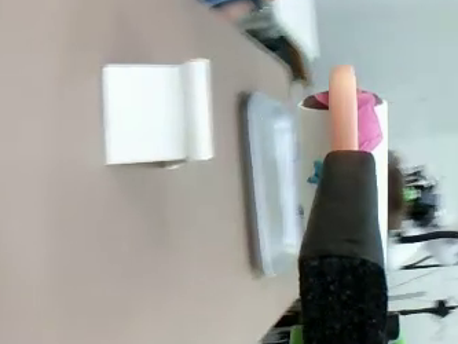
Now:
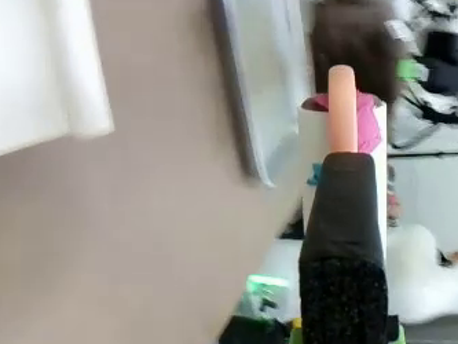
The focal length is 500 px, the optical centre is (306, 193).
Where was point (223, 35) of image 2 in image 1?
[243, 158]
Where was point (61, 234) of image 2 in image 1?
[151, 238]
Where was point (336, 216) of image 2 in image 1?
on the gripper
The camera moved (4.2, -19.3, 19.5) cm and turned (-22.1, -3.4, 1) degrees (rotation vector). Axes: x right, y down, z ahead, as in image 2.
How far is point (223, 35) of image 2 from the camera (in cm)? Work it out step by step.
In image 1: (243, 158)
Lens distortion: too large to triangulate
Depth by eye ~ 62.8 cm
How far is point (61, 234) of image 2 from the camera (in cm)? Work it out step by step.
In image 1: (151, 238)
Lens distortion: too large to triangulate
Depth by eye ~ 35.4 cm
